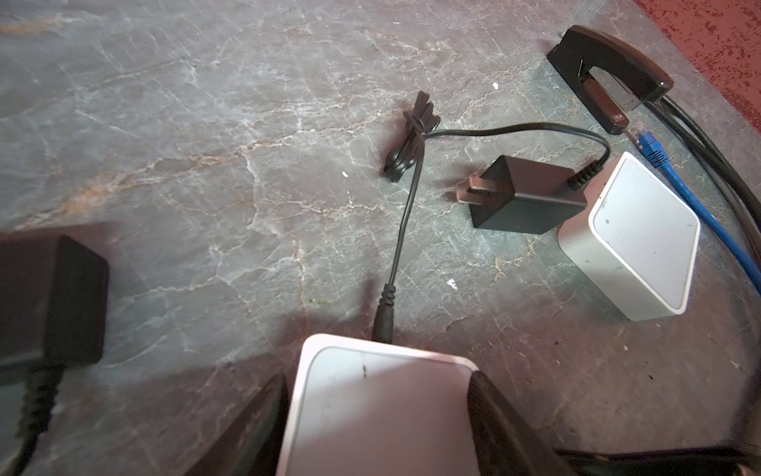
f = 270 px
left/right + up/down from the tool axis to the white switch located at column 371, row 371
Reply in plain English.
In its own frame, the gripper should go toward the white switch located at column 371, row 371 by 1 millimeter left and 9 millimeters up.
Say the depth of the white switch located at column 371, row 371. Reply in plain English.
The white switch located at column 371, row 371 lies at roughly 90 millimeters from the camera.
